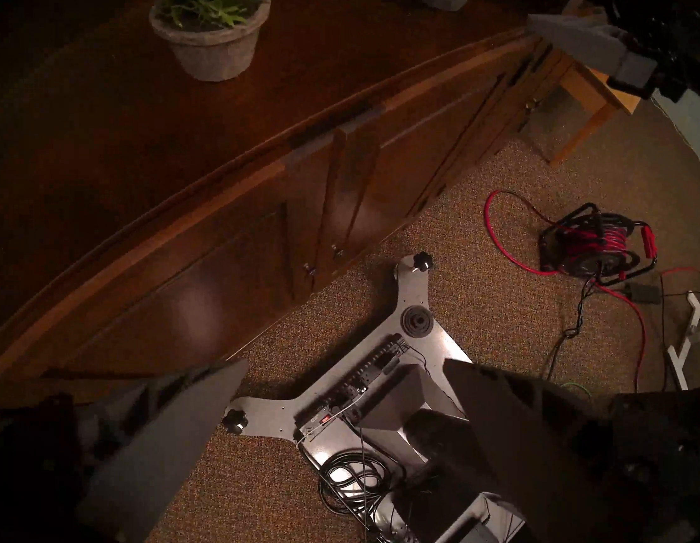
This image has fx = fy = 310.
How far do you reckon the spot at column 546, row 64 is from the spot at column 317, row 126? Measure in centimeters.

60.5 centimeters.

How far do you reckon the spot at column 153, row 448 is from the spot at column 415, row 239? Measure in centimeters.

108.5 centimeters.

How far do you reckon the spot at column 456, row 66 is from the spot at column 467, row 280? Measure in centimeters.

85.9 centimeters.

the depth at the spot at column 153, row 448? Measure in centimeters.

6.5 centimeters.

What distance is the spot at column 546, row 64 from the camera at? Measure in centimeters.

55.3 centimeters.

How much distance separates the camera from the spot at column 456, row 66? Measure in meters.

0.329 meters.

